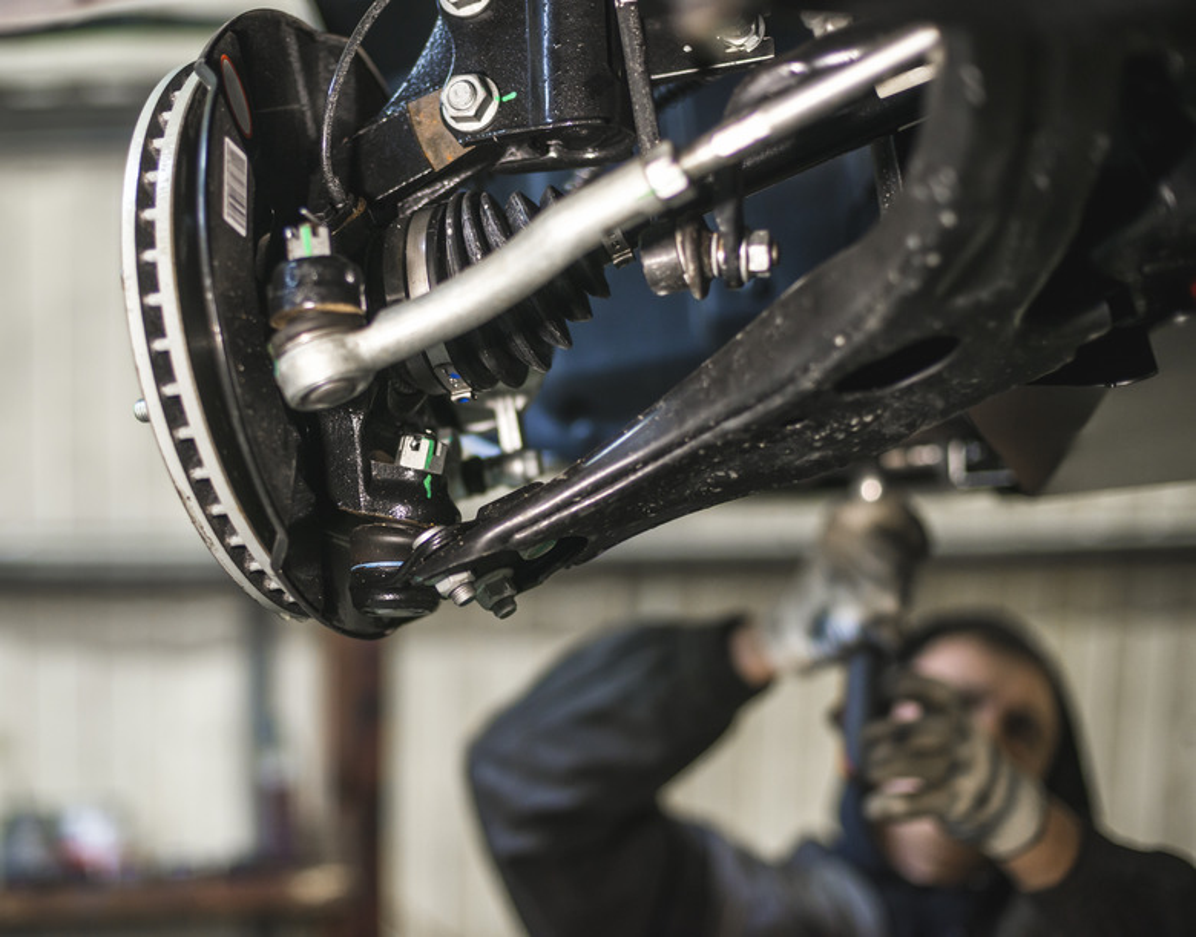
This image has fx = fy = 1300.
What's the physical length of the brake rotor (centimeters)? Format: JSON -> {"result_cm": 28.0}
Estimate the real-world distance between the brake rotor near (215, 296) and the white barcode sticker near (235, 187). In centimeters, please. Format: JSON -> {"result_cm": 6.0}
